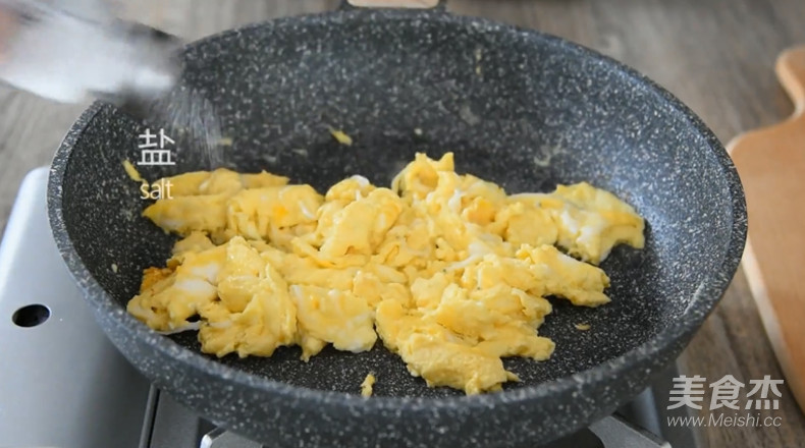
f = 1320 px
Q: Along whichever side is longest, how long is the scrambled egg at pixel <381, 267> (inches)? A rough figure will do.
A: Approximately 9 inches.
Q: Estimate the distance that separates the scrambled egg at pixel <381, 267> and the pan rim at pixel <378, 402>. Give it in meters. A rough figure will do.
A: About 0.14 meters apart.
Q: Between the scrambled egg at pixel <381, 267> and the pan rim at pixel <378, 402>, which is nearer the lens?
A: The pan rim is closest.
